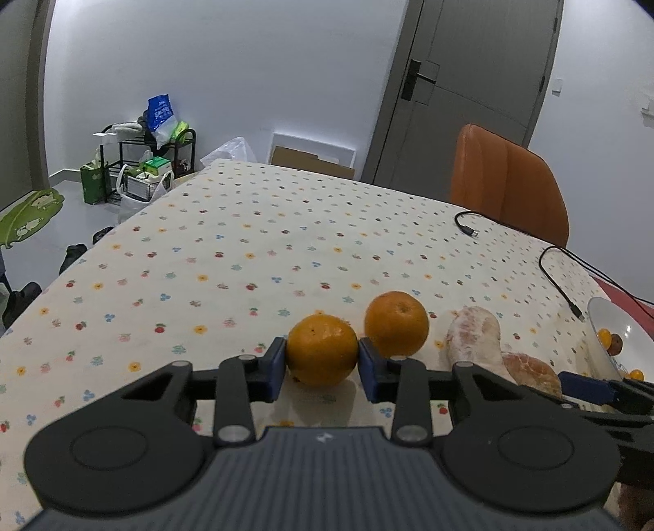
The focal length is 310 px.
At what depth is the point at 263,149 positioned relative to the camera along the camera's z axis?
1.57 meters

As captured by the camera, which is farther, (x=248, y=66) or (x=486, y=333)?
(x=248, y=66)

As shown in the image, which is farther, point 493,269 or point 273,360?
point 493,269

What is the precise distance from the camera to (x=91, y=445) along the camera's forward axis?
0.143 feet

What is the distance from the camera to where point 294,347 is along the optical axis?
137mm

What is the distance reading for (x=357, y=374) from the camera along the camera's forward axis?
0.17 metres

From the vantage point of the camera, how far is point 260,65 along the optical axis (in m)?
1.31

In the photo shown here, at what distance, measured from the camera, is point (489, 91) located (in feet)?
4.06

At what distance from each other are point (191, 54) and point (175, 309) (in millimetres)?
1781

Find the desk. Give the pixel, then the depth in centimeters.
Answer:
(254, 229), 28.0 centimeters

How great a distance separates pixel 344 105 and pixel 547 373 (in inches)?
61.14

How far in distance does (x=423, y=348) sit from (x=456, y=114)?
1585 millimetres

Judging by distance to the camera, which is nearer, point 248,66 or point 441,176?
point 248,66

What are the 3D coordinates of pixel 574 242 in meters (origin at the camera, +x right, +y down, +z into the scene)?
(1.064, -0.132, 0.963)

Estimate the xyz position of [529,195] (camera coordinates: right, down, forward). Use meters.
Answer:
(0.518, -0.198, 0.623)

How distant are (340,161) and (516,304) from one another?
1.44 m

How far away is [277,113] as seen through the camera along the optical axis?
145.4 cm

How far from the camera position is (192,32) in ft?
3.87
